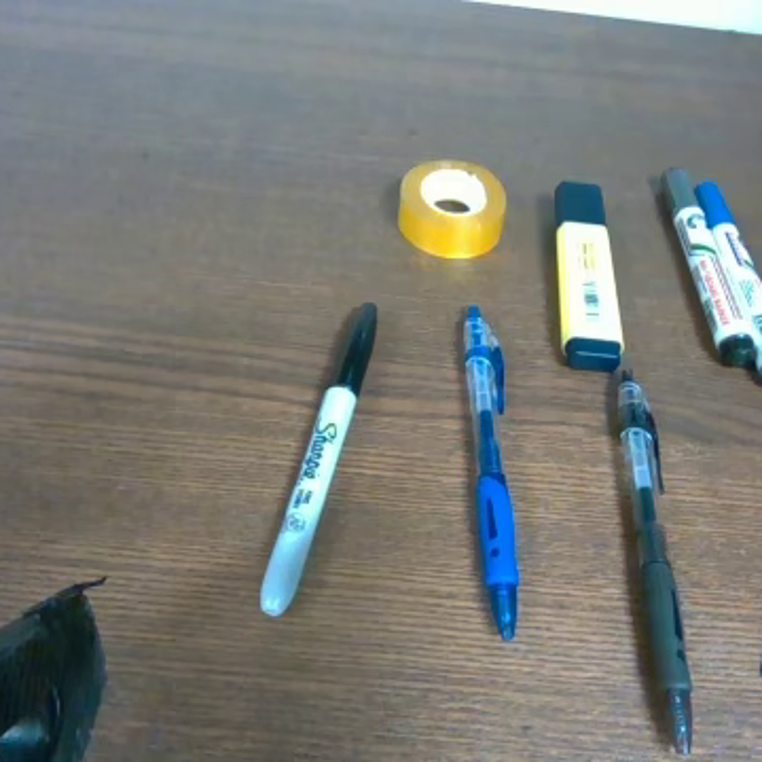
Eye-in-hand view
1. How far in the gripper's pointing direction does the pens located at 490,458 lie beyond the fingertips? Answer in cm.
14.5cm.
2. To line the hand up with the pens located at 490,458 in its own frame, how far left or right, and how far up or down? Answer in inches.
Right 0.7in, down 2.4in.
